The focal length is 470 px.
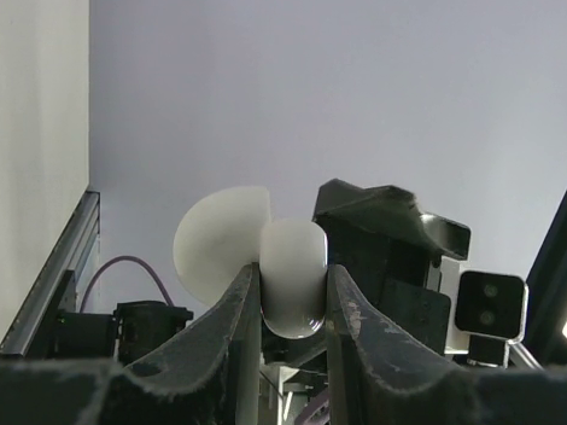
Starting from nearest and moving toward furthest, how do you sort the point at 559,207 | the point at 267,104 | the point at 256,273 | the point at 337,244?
1. the point at 256,273
2. the point at 337,244
3. the point at 267,104
4. the point at 559,207

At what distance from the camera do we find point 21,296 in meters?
0.45

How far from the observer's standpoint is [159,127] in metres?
0.76

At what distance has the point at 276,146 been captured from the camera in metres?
0.80

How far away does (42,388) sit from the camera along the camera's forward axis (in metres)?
0.03

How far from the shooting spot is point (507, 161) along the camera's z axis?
88.3cm

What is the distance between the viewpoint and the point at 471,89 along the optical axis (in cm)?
80.8

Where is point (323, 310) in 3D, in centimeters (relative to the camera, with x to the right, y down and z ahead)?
(0.9, 2.1, 10.2)

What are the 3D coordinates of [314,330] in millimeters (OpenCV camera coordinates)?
(9, 35, 140)

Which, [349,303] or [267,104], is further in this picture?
[267,104]

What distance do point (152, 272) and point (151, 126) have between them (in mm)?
272

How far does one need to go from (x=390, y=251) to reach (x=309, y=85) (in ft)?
1.76

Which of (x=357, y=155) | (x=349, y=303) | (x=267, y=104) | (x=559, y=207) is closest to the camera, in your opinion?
(x=349, y=303)

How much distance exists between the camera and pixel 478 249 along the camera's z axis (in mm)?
969

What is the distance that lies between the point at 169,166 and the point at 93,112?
141mm

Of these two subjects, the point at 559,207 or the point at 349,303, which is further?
the point at 559,207

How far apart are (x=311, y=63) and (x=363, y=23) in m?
0.10

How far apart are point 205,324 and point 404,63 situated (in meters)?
0.76

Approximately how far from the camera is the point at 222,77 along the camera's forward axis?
0.74m

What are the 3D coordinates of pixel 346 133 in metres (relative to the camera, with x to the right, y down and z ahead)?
(0.110, -0.137, 0.810)

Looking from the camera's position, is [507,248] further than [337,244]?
Yes

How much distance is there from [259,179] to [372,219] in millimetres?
593

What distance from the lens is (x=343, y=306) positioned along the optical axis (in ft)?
0.35
